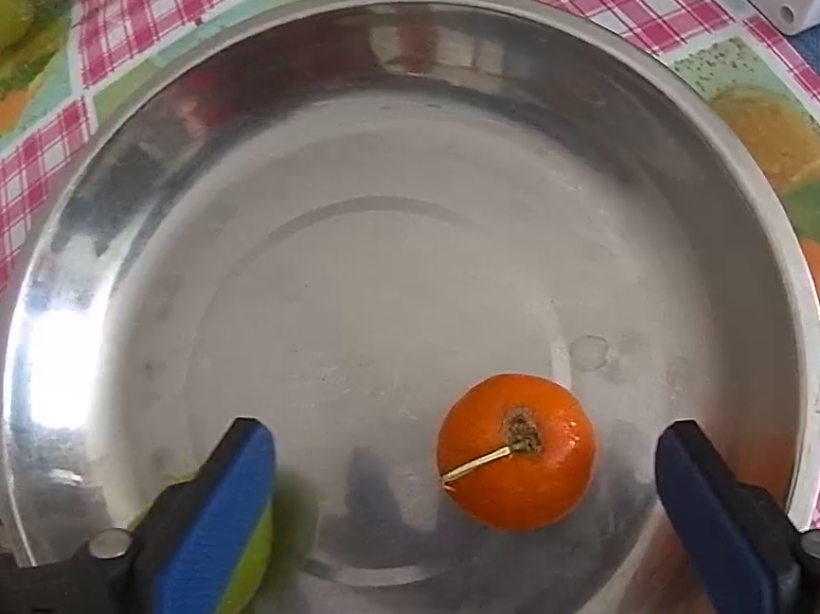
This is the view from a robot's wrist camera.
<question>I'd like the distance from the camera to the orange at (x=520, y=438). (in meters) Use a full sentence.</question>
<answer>The distance between the lens and the orange at (x=520, y=438) is 0.120 meters.</answer>
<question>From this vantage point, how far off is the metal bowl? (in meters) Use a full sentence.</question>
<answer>The camera sees the metal bowl at a depth of 0.181 meters.</answer>
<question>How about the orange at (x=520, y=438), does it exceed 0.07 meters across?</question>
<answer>No.</answer>
